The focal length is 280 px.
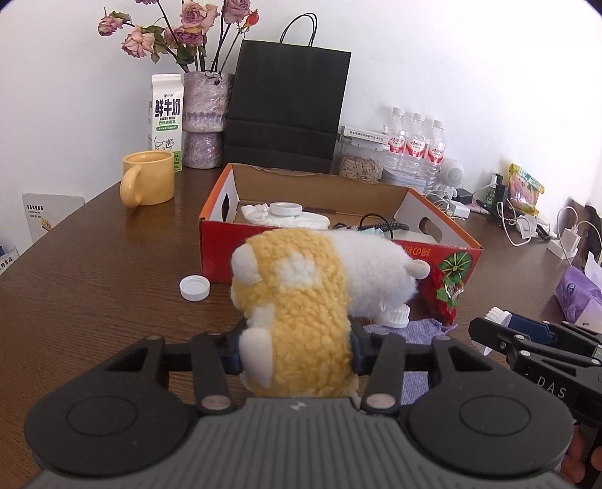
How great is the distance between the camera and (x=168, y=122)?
0.524 meters

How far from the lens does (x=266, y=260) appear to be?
130 millimetres

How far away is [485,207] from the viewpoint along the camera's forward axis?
741 mm

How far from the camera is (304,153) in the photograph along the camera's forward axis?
0.616m

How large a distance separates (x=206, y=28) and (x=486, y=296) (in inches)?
27.27

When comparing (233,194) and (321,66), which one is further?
(321,66)

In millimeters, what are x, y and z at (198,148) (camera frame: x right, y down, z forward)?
(-241, -246, 612)

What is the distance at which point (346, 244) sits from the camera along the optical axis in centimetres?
15.3

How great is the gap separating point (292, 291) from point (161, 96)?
58.3 cm

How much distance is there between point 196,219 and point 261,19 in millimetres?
566

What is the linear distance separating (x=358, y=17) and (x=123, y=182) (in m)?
0.677

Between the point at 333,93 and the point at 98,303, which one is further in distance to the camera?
the point at 333,93

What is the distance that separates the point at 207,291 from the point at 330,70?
1.745ft

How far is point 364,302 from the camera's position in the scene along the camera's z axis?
0.151 m

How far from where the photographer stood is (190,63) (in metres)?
0.495

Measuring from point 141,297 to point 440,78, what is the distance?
0.844 meters

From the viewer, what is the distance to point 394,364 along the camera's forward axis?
7.8cm

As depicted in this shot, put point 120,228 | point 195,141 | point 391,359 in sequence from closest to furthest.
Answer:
point 391,359
point 120,228
point 195,141

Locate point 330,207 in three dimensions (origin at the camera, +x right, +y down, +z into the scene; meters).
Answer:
(0.055, -0.077, 0.489)

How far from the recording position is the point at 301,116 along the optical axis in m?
0.576

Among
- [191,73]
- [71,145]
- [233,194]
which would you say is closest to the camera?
[233,194]

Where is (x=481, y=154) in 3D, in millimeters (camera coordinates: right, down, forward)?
(568, -304, 706)
